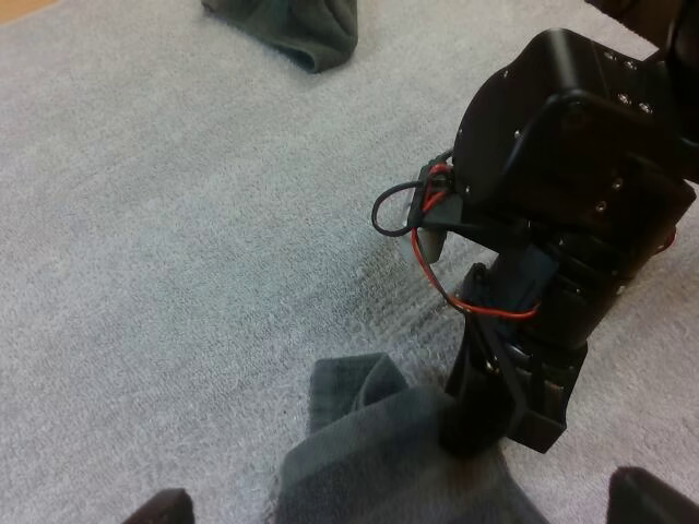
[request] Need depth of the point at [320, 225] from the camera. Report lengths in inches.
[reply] 16.9
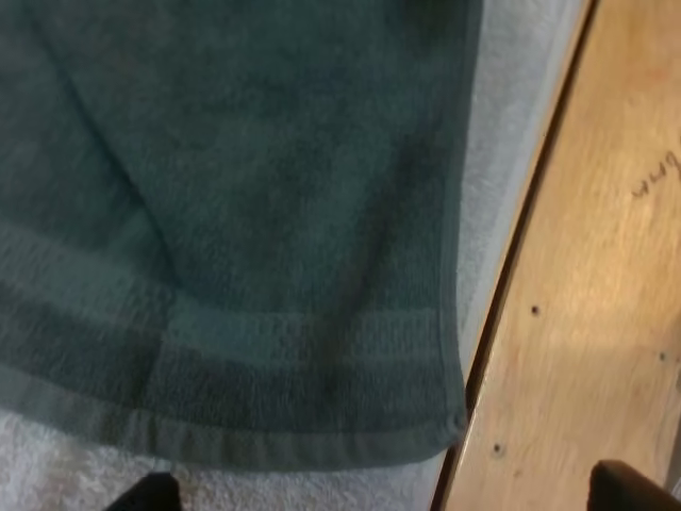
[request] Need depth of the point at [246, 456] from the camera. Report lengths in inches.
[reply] 9.7
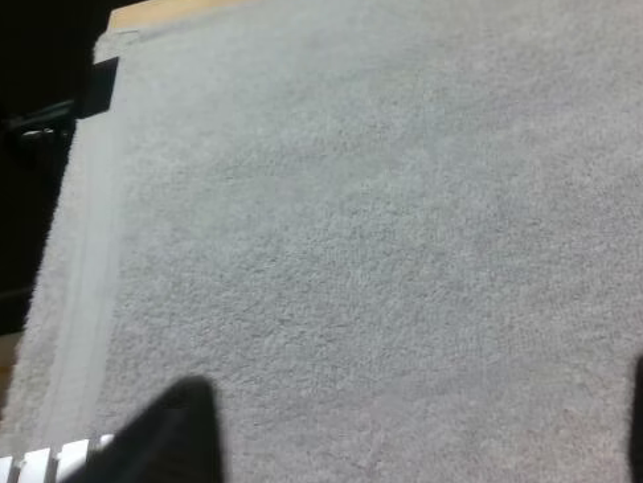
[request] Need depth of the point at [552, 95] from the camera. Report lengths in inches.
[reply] 15.5
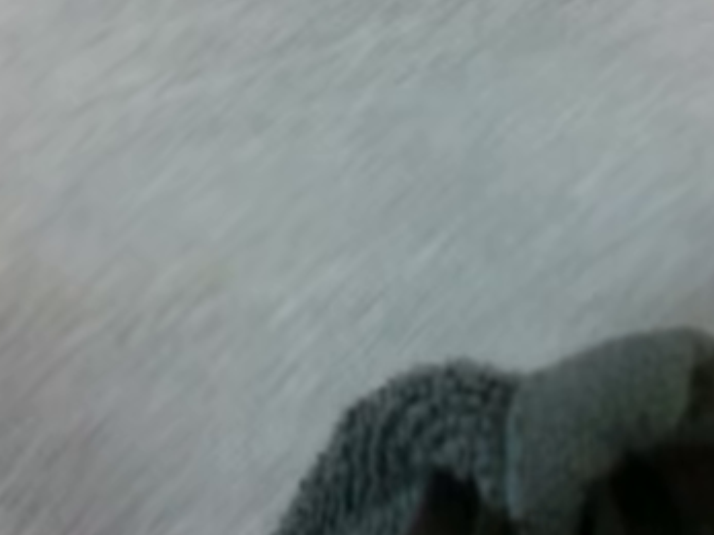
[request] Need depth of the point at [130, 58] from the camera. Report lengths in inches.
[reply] 12.3
